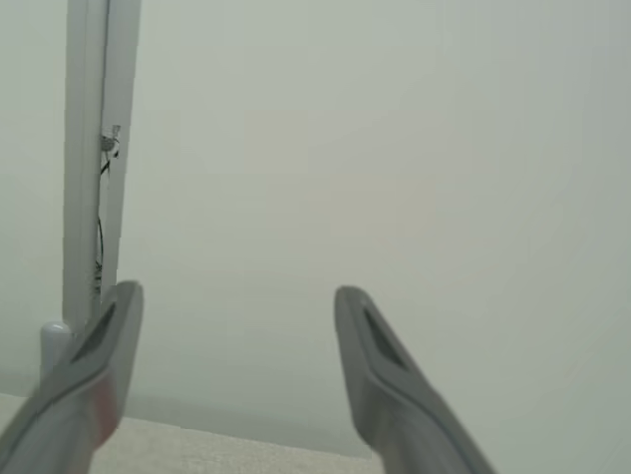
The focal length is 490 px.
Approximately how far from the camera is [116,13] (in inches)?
17.16

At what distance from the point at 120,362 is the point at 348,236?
1.514 feet

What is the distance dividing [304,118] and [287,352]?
282 mm

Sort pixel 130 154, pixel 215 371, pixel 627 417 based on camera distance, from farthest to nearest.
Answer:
pixel 627 417 → pixel 215 371 → pixel 130 154

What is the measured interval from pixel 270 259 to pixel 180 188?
127 millimetres

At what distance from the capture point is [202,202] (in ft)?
1.685

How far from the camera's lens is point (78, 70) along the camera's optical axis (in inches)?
17.87

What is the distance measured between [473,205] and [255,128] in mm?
238

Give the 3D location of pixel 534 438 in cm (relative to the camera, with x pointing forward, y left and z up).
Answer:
(67.3, -28.9, -26.8)

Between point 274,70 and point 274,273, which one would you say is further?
point 274,273

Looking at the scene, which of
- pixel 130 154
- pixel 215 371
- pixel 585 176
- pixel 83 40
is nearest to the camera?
pixel 83 40

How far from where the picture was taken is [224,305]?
0.566 metres

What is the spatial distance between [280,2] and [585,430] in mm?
640

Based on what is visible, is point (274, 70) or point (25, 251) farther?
point (25, 251)

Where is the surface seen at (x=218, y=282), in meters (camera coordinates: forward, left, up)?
(0.554, 0.113, -0.052)

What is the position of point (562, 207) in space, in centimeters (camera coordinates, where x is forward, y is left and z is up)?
(54.1, -25.0, 3.0)

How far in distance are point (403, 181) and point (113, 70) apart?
1.005 feet

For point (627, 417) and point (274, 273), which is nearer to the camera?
point (274, 273)

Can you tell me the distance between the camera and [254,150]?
496mm

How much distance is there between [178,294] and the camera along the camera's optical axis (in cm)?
55.8

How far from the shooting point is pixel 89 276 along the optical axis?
0.545m

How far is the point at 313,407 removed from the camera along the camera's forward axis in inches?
25.01

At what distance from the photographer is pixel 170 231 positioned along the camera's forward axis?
524 millimetres
